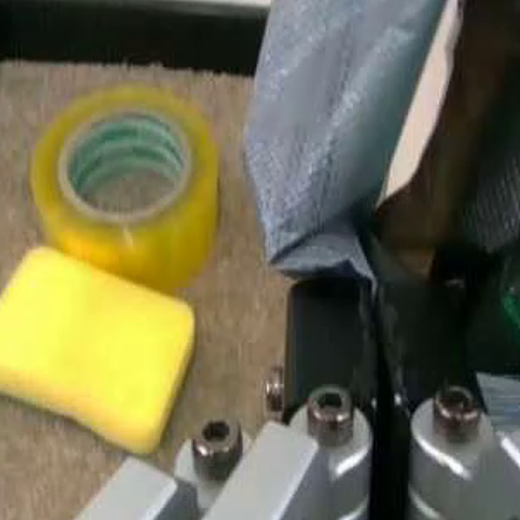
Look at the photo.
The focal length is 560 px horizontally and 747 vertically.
What's the minimum gripper opening that fits around the yellow tape roll in cm? -> 12.8 centimetres.
